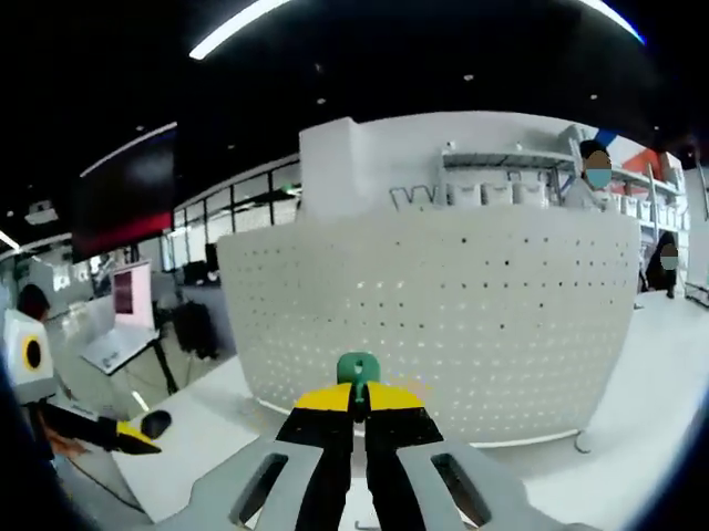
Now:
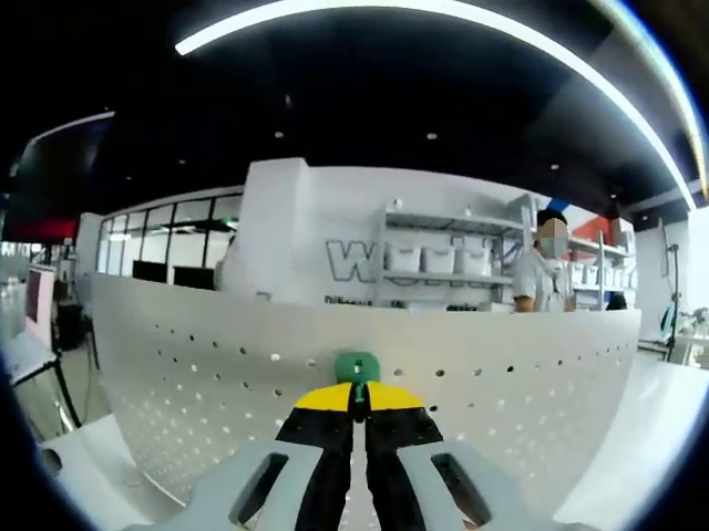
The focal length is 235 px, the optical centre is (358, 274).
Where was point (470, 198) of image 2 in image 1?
[519, 133]
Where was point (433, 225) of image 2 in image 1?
[489, 162]
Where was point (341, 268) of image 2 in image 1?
[408, 211]
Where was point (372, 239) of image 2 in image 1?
[433, 182]
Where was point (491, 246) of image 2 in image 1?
[546, 179]
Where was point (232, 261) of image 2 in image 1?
[302, 223]
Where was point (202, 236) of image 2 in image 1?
[265, 208]
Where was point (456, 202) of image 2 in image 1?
[508, 138]
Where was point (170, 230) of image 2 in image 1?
[231, 211]
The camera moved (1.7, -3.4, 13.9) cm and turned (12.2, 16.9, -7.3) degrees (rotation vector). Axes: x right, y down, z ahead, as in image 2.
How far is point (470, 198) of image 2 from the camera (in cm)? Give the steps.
In image 1: (519, 133)
Lens distortion: too large to triangulate
Depth by eye ≈ 254.0 cm
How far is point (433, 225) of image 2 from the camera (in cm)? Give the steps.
In image 1: (489, 162)
Lens distortion: too large to triangulate
Depth by eye ≈ 235.4 cm
